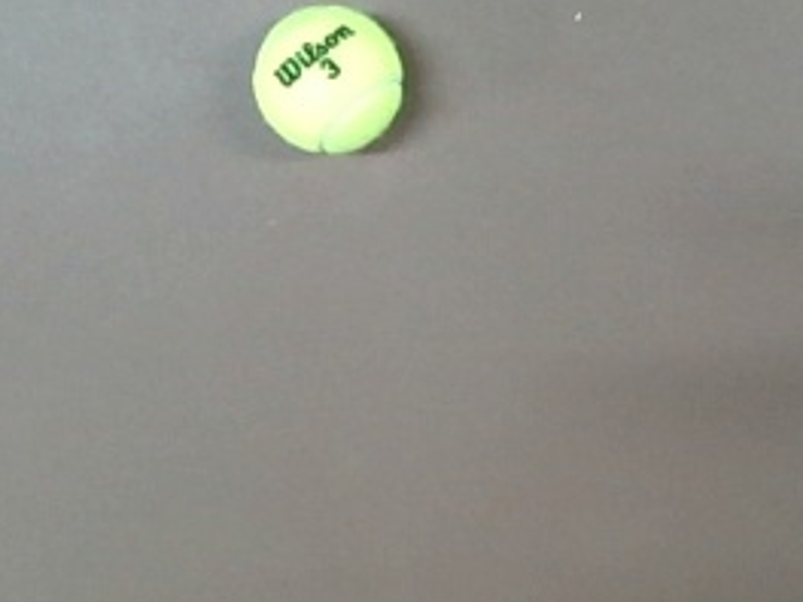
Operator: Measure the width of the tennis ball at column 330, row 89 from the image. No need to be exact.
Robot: 3 inches.
